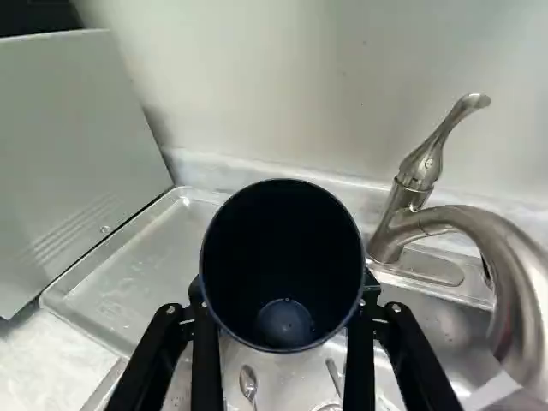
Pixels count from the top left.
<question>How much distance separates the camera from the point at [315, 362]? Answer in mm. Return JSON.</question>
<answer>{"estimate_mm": 426}</answer>
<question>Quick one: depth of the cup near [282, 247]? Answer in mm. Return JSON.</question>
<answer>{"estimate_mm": 171}</answer>
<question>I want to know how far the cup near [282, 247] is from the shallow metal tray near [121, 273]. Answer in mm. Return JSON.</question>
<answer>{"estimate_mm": 335}</answer>
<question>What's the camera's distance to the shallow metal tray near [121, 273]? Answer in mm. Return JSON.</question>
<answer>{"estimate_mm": 346}</answer>
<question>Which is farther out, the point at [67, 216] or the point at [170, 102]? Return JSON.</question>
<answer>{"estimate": "point at [170, 102]"}</answer>
